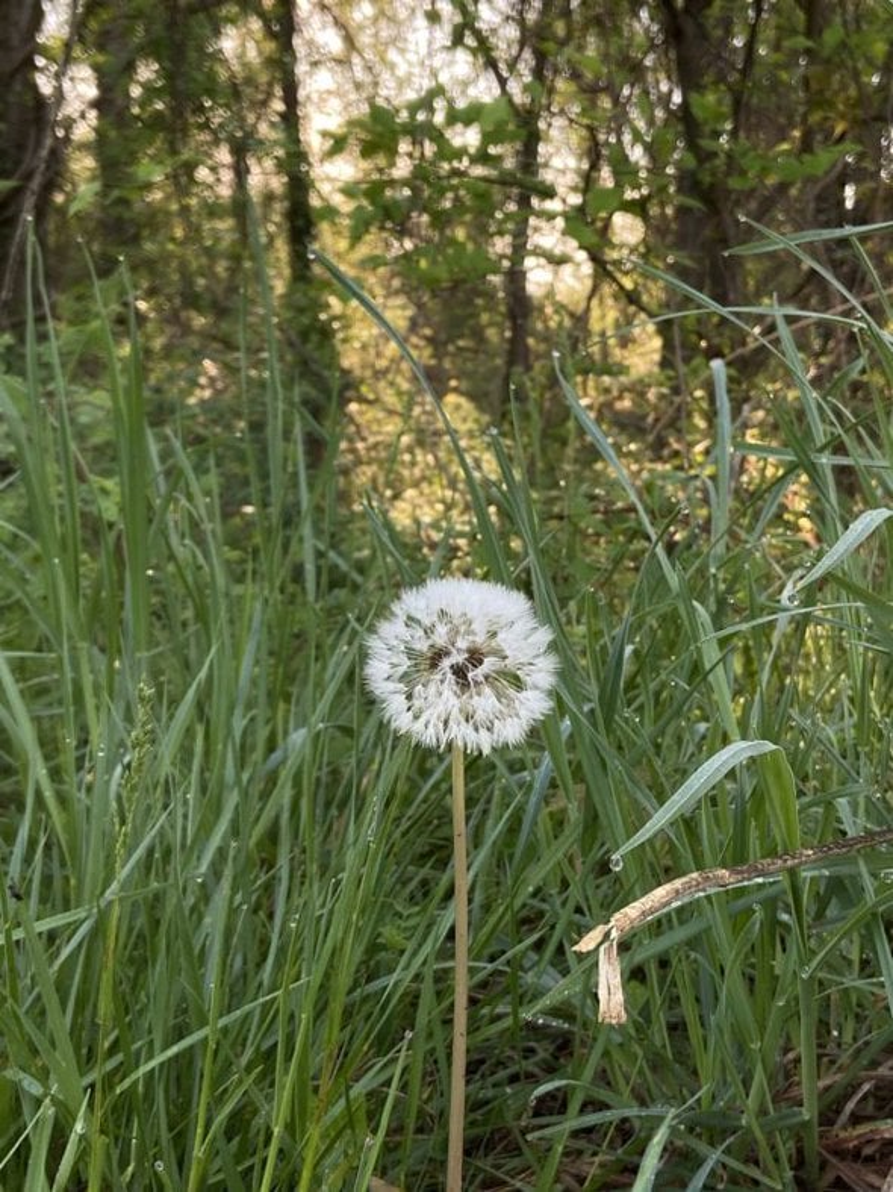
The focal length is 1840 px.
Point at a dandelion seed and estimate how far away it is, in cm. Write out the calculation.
Position in the image: (462, 665)
Opposite edges: (368, 649), (554, 682)
Size in pixels = sqrt((554 - 368)^2 + (682 - 649)^2) = 189 px
Physical size ≈ 4.5 cm
Distance = focal length * physical size / size in pixels = 1840 * 4.5 / 189 = 43.8 cm
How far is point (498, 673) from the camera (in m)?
0.437
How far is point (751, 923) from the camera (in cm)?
47.2
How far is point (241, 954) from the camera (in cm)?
54.3
